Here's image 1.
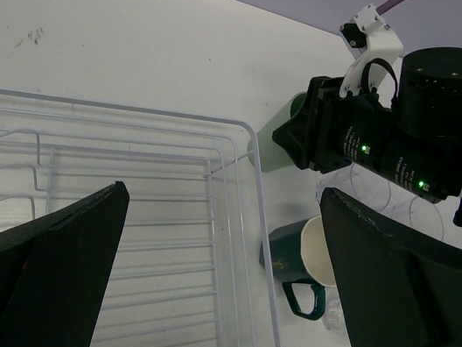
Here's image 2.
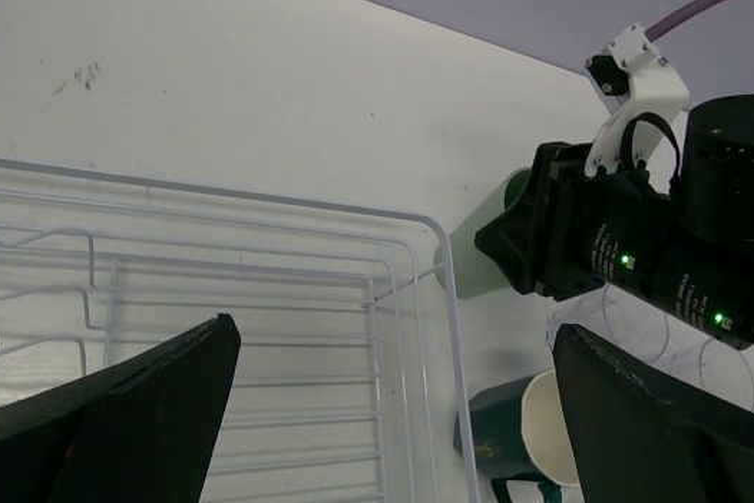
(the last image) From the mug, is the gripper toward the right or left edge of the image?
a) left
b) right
a

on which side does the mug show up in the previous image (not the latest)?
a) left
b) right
b

